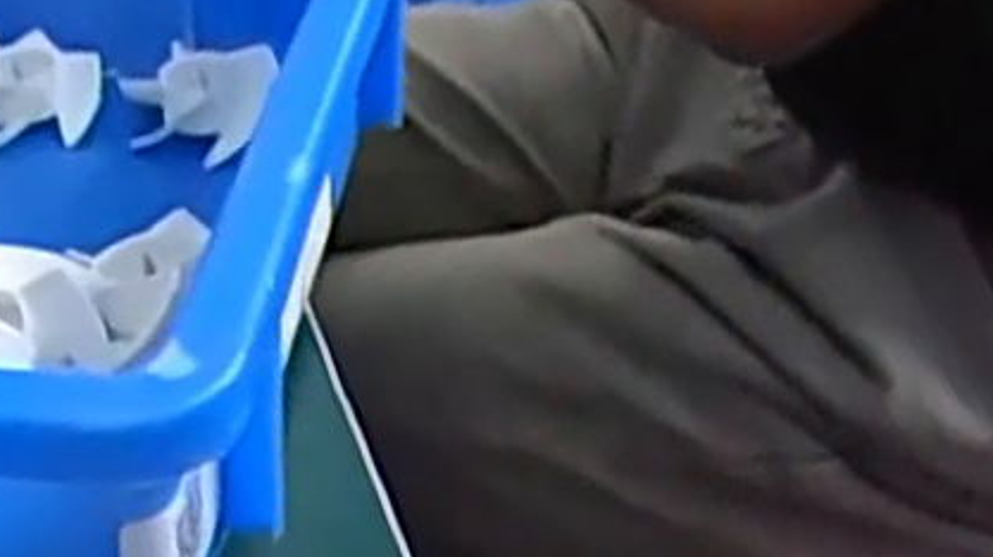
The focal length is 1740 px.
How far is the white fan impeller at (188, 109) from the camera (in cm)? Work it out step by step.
Edge pixels: (116, 80), (275, 79)
Physical size ≈ 4.7 cm
Size in the image = √((275 - 116)² + (80 - 79)²) = 159 px
Distance from the camera = focal length · physical size / size in the image = 1740 · 4.7 / 159 = 51.4 cm
